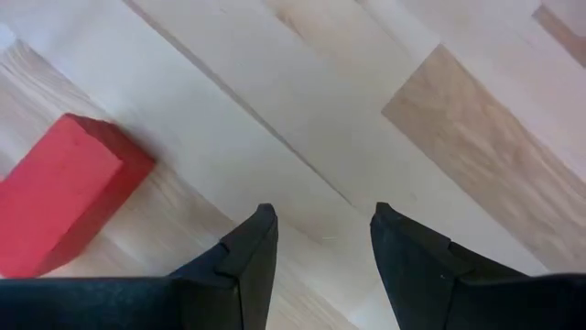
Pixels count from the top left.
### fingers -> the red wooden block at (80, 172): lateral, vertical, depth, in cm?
left: 8.9, then up: 1.7, then forward: 0.4

